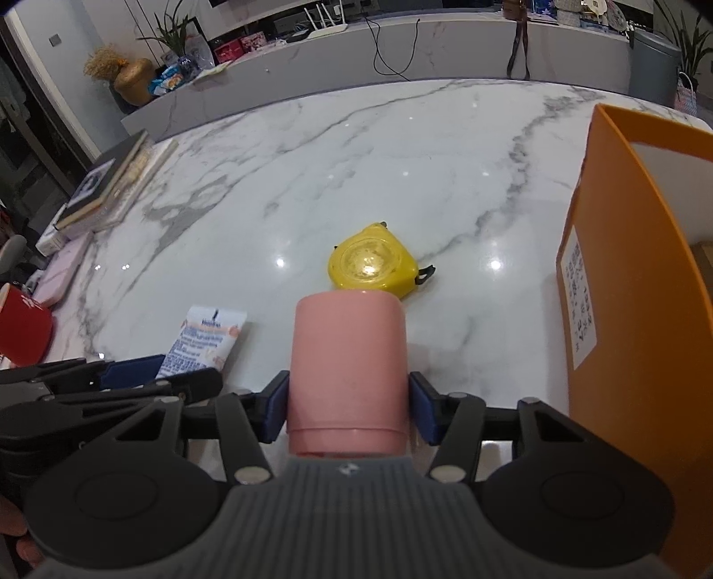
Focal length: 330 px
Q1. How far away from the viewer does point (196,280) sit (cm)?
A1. around 27.6 cm

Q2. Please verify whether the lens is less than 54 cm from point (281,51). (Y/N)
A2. N

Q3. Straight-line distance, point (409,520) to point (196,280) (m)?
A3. around 0.281 m

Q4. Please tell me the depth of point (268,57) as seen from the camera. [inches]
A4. around 53.8 in

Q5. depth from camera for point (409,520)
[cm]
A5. around 4.2 cm

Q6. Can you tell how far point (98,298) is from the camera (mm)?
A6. around 316 mm

